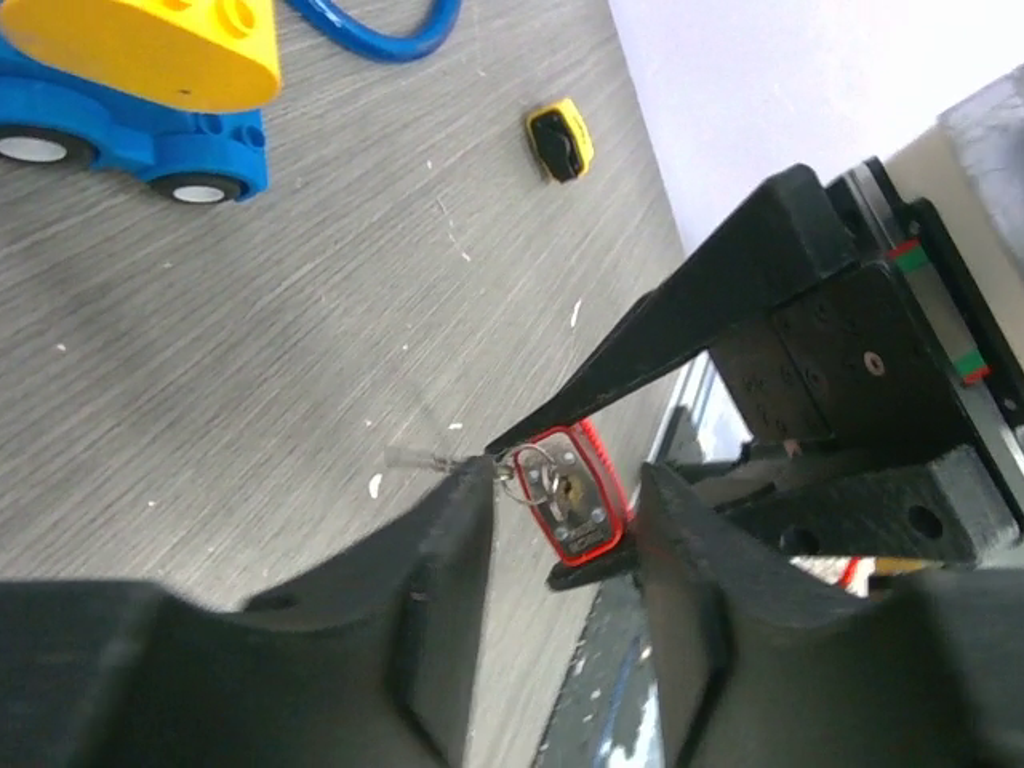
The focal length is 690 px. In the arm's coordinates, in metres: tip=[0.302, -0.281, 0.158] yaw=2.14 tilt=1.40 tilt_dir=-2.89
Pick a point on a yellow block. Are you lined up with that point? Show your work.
Yellow block: at (178, 52)
Where the gripper would land if lowered vertically: (158, 518)
Gap right in the image ≈ -0.058 m, after correcting for the viewing angle (in raw pixels, the point is right of the landing spot)
Gap up in the image ≈ 0.102 m
Image right, in the arm's axes = (cos(yaw), sin(yaw)) = (cos(2.14), sin(2.14)) = (-0.539, 0.842)
Image up, in the arm's axes = (-sin(yaw), cos(yaw)) = (-0.842, -0.539)
Move = gap right × image right + gap up × image up = -0.058 × (-0.539, 0.842) + 0.102 × (-0.842, -0.539) = (-0.055, -0.104) m
Target = tip + move = (0.302, -0.281) + (-0.055, -0.104) = (0.247, -0.385) m
Length of the move = √((-0.055)² + (-0.104)²) = 0.118 m
Lined up (within 0.02 m)? 0.118 ≥ 0.02, so no
